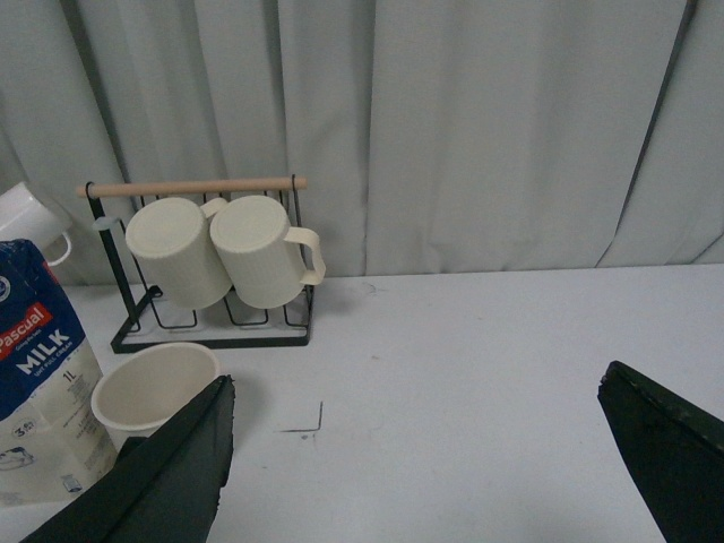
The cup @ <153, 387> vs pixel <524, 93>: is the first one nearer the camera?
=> Yes.
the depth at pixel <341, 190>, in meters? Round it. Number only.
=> 0.56
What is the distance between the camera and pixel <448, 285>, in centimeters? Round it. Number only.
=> 63
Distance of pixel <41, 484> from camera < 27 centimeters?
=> No.
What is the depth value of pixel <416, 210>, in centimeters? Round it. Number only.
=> 58
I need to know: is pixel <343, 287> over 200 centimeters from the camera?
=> No.
